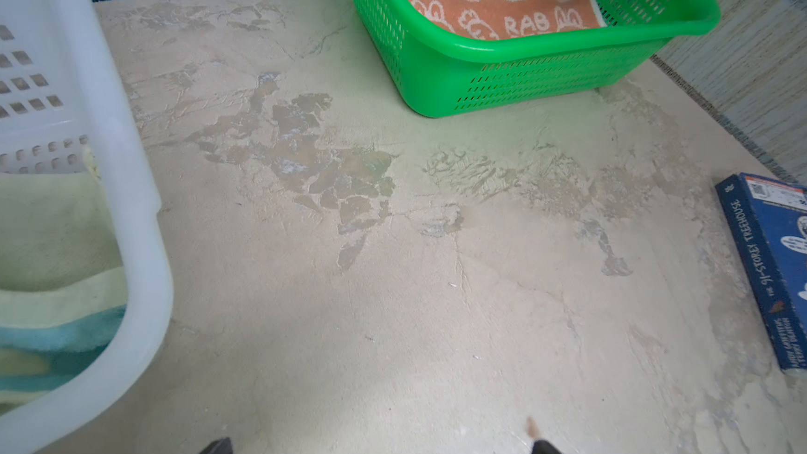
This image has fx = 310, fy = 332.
To line the cloth seen at (493, 11) up with the gripper, the robot's other arm would have to move it in this image to the left.
In this photo, the way the white basket seen at (35, 73) must go, left or right, to reach the cloth seen at (493, 11) is right.
Left/right direction to push the green basket seen at (453, 75) to the white basket seen at (35, 73): left.
Pushing the cloth seen at (493, 11) to the white basket seen at (35, 73) moves it, in depth from the camera, closer
